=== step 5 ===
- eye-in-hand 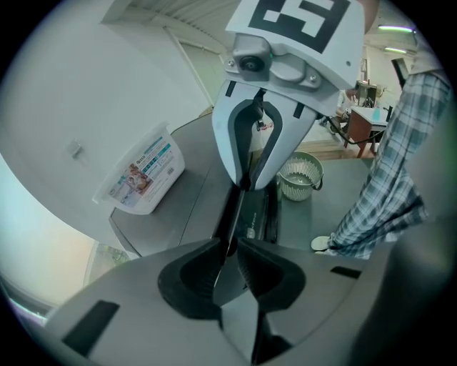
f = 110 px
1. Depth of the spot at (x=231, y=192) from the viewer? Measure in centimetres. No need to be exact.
13
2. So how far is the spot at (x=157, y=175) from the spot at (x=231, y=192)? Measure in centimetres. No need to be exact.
13
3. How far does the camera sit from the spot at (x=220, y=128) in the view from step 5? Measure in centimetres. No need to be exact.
11
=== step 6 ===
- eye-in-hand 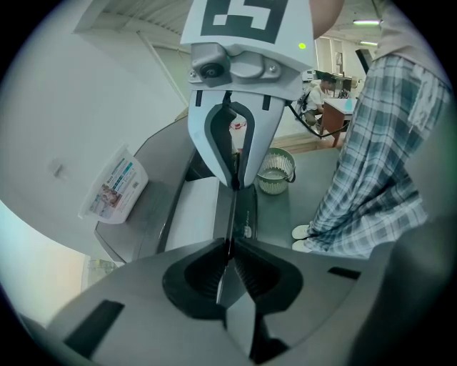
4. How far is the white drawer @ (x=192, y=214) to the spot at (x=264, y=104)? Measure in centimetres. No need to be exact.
17
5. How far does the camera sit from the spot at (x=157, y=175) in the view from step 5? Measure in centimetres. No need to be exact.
16
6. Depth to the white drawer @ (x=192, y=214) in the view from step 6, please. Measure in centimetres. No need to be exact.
16
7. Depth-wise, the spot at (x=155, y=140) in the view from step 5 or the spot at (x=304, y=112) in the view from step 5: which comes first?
spot at (x=304, y=112) in the view from step 5
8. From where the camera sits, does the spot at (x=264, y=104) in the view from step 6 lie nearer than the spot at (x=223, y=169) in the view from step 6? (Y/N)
Y.
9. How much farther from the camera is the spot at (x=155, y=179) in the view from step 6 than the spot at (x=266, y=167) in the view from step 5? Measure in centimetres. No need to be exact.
11
